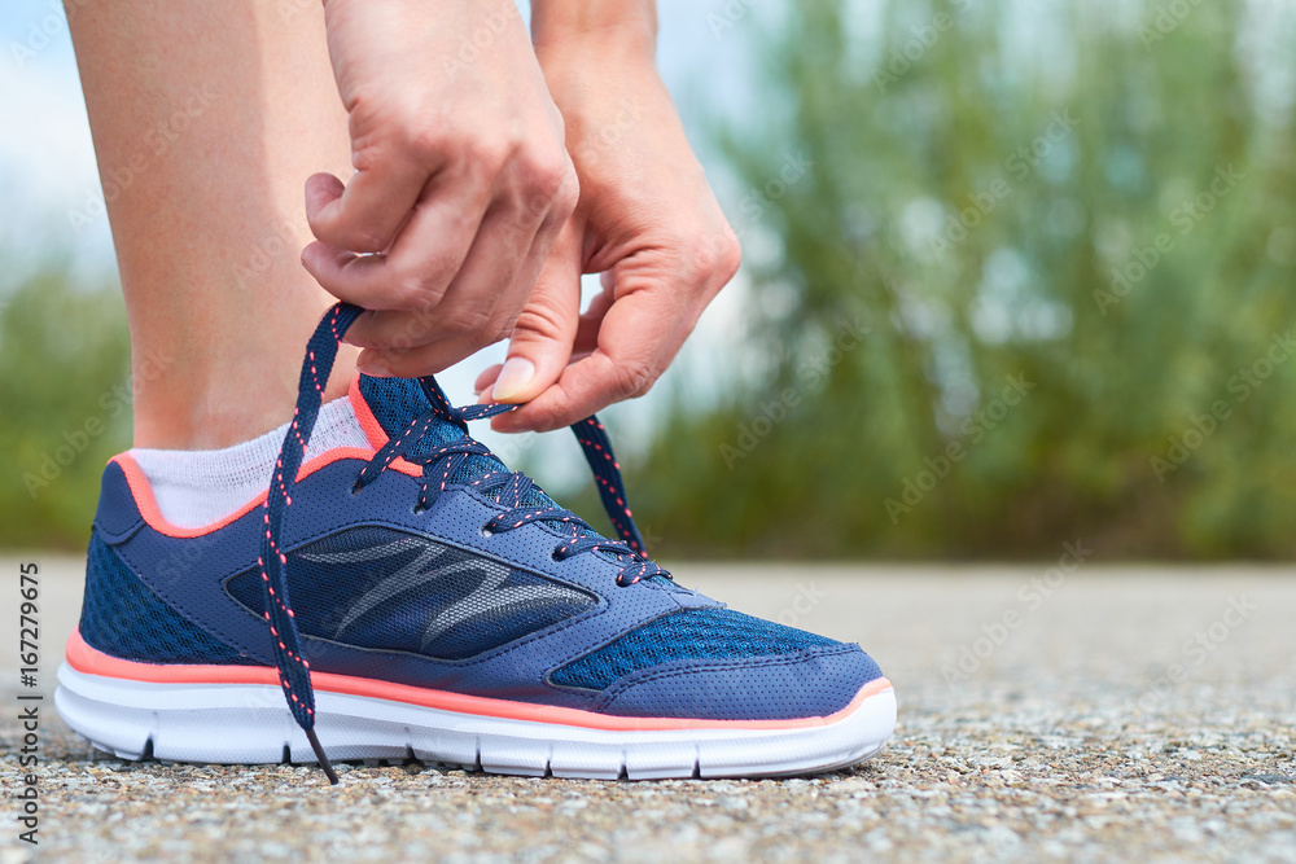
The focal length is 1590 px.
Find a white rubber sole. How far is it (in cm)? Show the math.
Location: (443, 735)
Endpoints: (61, 715), (878, 748)
Apparent size = √((878 − 61)² + (748 − 715)²) = 818 px
Real size ≈ 25.9 cm
Depth = focal length × real size ÷ apparent size = 1590 × 25.9 ÷ 818 = 50.3 cm
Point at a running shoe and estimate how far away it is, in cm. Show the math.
Location: (437, 622)
Endpoints: (87, 570), (891, 687)
Apparent size = √((891 − 87)² + (687 − 570)²) = 812 px
Real size ≈ 25.8 cm
Depth = focal length × real size ÷ apparent size = 1590 × 25.8 ÷ 812 = 50.5 cm
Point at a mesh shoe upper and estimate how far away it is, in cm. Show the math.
Location: (445, 599)
Endpoints: (95, 540), (879, 676)
Apparent size = √((879 − 95)² + (676 − 540)²) = 796 px
Real size ≈ 25.3 cm
Depth = focal length × real size ÷ apparent size = 1590 × 25.3 ÷ 796 = 50.5 cm
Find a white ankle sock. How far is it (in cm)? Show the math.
Location: (236, 469)
Endpoints: (153, 495), (358, 425)
Apparent size = √((358 − 153)² + (495 − 425)²) = 217 px
Real size ≈ 7.2 cm
Depth = focal length × real size ÷ apparent size = 1590 × 7.2 ÷ 217 = 52.8 cm
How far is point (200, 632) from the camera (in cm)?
52.0
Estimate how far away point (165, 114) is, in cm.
53.0
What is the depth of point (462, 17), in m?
0.432
